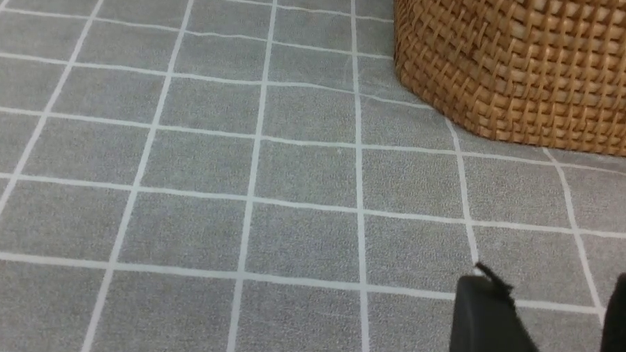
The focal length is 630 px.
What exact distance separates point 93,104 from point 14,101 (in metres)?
0.034

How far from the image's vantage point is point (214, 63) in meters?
0.324

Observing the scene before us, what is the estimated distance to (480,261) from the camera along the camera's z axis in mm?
256

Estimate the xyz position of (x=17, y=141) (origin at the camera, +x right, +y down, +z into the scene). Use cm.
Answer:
(-12.5, -1.4, 26.7)

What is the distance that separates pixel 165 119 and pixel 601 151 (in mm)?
210

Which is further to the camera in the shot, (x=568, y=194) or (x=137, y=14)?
(x=137, y=14)

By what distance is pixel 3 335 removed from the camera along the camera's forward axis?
20.6 cm

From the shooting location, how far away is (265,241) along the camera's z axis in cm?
24.8

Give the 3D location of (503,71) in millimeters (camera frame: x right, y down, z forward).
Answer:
(86, -47, 284)

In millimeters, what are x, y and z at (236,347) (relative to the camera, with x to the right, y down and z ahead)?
(-26, 58, 215)

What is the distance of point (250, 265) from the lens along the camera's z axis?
239 millimetres

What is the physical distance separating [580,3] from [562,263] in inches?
4.22

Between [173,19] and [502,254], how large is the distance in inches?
8.41

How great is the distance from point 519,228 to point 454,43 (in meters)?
0.091

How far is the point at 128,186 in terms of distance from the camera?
0.847 feet

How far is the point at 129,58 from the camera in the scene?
0.317 metres

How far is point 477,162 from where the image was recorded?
298 mm

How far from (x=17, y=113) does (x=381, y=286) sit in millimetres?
175

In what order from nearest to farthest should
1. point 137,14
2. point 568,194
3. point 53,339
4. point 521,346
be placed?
point 521,346 → point 53,339 → point 568,194 → point 137,14

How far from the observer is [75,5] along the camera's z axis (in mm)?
342

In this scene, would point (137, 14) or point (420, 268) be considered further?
point (137, 14)

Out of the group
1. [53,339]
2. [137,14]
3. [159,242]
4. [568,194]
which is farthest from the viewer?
[137,14]
